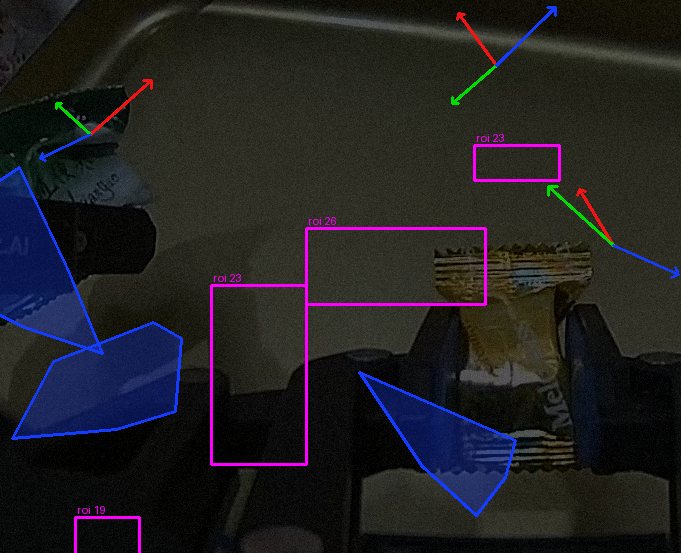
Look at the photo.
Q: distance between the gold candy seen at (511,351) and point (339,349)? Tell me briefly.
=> Roughly 4.5 inches in a straight line.
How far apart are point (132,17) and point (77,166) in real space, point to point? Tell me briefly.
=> approx 5.7 inches
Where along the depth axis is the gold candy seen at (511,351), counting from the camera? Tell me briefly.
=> Looks like 5.2 inches.
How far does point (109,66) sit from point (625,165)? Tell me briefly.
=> ~9.2 inches
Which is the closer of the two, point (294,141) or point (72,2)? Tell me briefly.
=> Closer: point (294,141)
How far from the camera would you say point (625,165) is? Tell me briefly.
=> 9.4 inches.
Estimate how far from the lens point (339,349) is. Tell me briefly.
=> Around 9.5 inches.
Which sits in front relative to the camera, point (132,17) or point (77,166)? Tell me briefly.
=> point (77,166)
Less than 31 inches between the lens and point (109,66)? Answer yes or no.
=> yes
